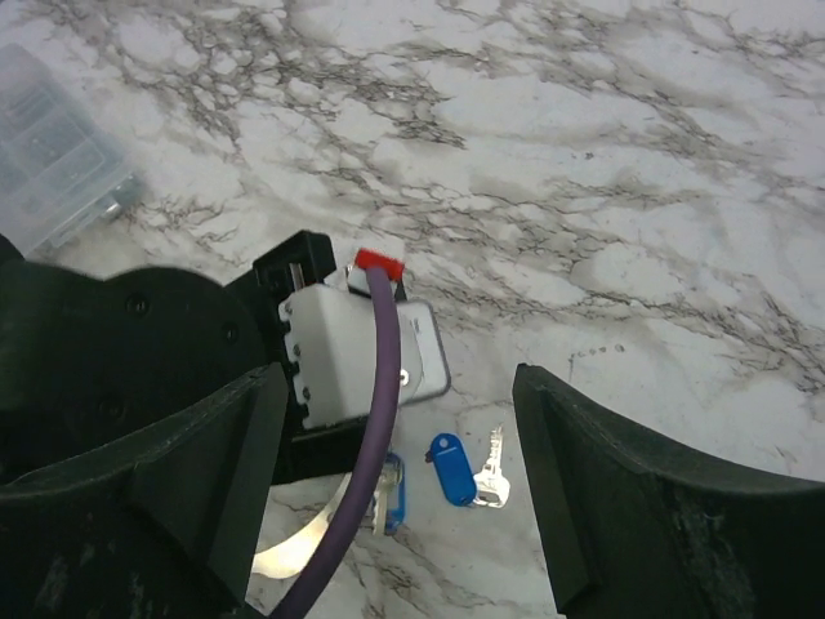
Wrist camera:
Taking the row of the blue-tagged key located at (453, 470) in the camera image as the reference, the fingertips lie above it.
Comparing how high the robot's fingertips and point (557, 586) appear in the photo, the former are higher.
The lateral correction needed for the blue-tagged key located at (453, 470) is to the right.
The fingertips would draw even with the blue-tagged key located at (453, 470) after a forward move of 2.3 in.
